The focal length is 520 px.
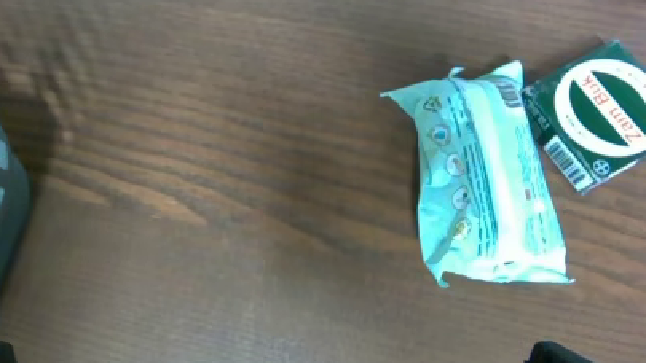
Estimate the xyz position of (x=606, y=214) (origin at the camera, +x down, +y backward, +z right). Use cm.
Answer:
(1.8, -29.9, 15.4)

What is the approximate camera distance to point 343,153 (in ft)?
1.011

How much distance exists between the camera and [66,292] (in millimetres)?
281

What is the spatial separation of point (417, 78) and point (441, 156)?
0.223 feet

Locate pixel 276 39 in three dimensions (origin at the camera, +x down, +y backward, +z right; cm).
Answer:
(-9.1, -33.1, -3.1)

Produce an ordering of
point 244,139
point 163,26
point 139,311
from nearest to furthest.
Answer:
point 139,311
point 244,139
point 163,26

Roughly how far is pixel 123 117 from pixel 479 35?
0.226 m

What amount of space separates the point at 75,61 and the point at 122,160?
80mm

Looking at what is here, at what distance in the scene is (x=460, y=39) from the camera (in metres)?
0.332

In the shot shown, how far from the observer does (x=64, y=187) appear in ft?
0.983

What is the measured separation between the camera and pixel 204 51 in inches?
12.92

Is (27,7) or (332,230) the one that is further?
(27,7)

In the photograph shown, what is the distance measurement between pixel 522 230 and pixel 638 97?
10.0 cm

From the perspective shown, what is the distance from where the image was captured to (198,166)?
305 mm

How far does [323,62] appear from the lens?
32.6 centimetres

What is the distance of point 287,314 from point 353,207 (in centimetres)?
7.0

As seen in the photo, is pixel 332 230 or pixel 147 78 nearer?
pixel 332 230

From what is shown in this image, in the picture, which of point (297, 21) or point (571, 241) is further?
point (297, 21)

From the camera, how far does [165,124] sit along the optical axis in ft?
1.025

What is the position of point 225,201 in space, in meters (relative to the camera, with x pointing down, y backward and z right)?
(0.012, -0.298, -0.057)

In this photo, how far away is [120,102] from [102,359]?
155mm

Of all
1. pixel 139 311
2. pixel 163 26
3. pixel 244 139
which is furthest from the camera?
pixel 163 26

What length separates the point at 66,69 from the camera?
0.324 metres
